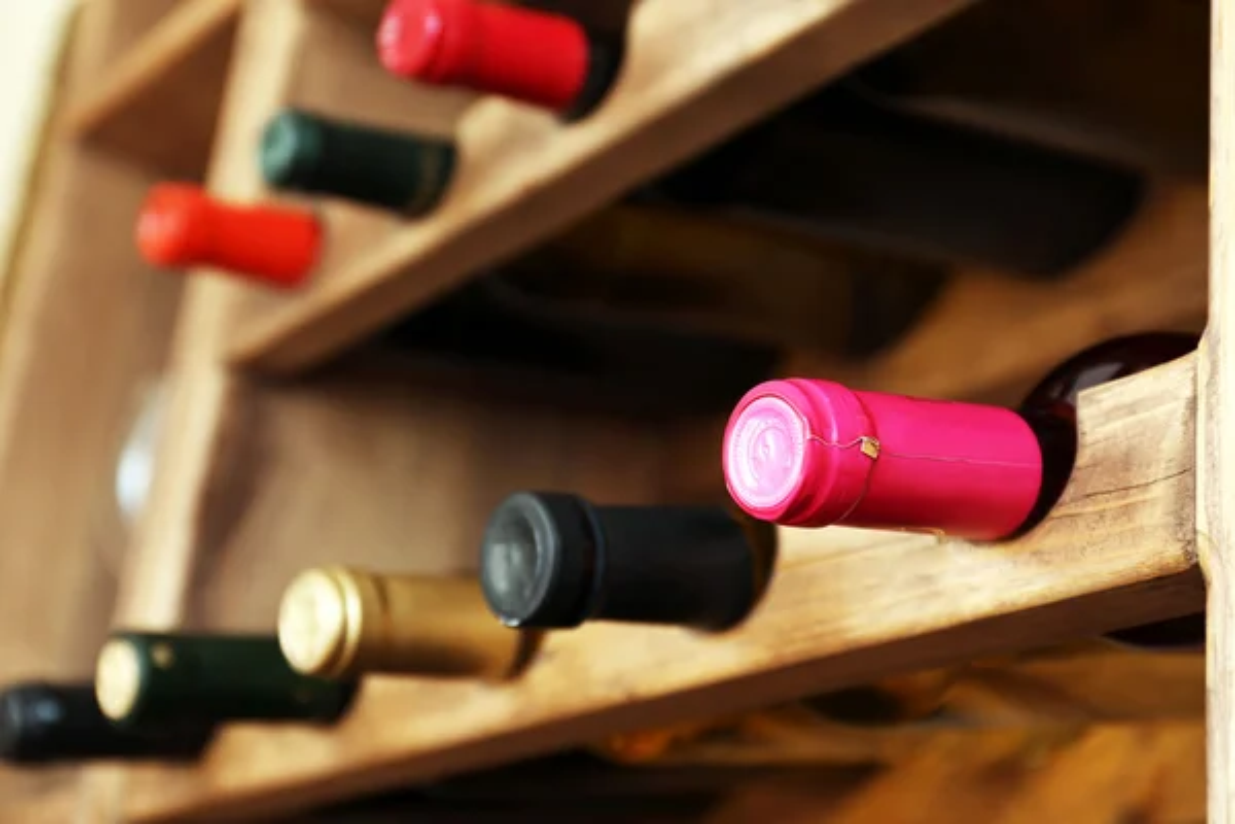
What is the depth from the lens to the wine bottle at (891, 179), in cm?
90.0
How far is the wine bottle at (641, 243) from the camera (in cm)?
98.1
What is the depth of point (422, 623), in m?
0.783
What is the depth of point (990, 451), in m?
0.601
